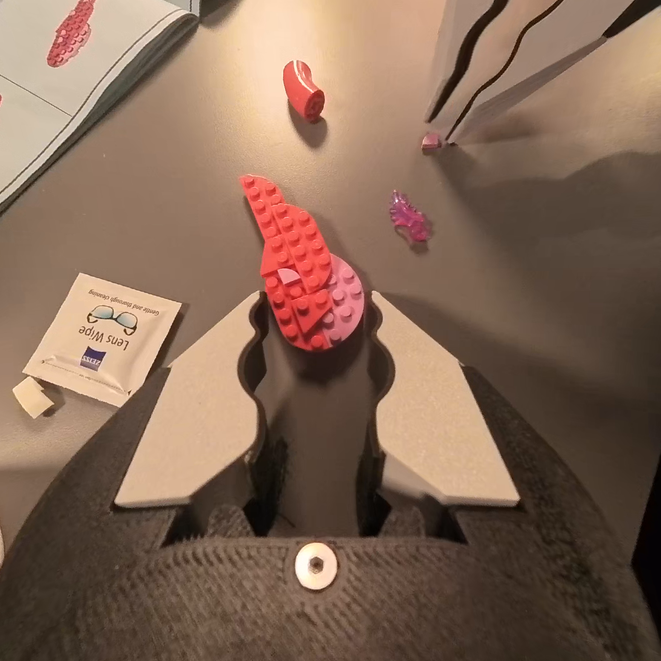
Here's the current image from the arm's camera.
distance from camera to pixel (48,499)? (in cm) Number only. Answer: 6.1
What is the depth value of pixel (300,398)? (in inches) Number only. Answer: 5.6
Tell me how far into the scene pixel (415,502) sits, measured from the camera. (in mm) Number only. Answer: 68
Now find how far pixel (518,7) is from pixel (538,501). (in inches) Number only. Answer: 10.8
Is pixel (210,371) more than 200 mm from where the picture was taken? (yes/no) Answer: No
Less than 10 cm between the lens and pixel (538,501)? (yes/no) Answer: Yes
